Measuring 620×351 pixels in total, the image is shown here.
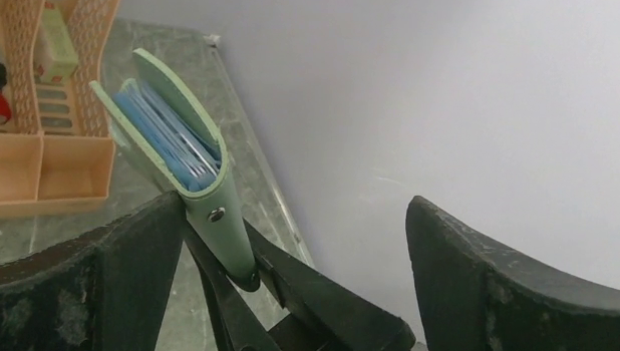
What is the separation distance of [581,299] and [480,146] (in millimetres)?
607

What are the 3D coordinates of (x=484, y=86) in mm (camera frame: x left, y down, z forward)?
(-251, -128, 615)

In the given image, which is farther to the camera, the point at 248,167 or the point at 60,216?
the point at 248,167

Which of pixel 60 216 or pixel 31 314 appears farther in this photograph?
pixel 60 216

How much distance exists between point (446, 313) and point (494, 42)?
1.921 ft

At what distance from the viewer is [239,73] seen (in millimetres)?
929

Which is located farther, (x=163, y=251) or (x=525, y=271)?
(x=163, y=251)

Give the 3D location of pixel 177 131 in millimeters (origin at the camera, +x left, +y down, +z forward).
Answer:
(46, -15, 149)

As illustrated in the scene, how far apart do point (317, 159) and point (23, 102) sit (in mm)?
477

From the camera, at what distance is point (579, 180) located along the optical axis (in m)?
0.558

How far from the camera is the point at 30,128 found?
1.698ft

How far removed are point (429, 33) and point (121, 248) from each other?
642 mm

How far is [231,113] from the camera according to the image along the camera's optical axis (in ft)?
2.791

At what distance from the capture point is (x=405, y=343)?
168 mm

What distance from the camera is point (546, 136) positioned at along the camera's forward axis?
57.5 cm

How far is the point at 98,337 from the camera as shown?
92 mm

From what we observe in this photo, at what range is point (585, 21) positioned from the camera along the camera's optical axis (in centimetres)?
52.7

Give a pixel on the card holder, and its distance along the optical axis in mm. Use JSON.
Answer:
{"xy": [224, 210], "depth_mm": 154}
